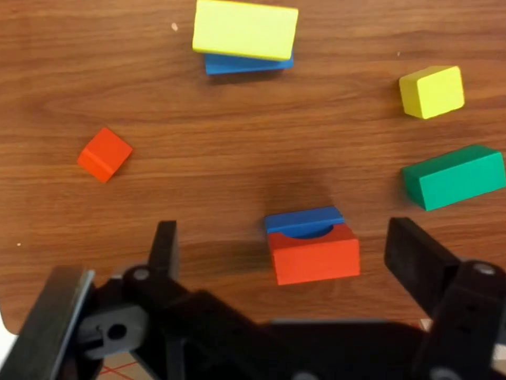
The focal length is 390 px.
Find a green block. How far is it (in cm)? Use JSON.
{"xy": [458, 182], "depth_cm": 29.1}
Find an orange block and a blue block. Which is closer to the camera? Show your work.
Orange block: pixel (316, 259), depth ≈ 28.0 cm
Blue block: pixel (303, 217), depth ≈ 31.5 cm
Comparison: 28.0 < 31.5
Closer to the camera: orange block
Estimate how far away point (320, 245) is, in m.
0.277
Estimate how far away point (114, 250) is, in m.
0.344
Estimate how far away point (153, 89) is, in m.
0.298
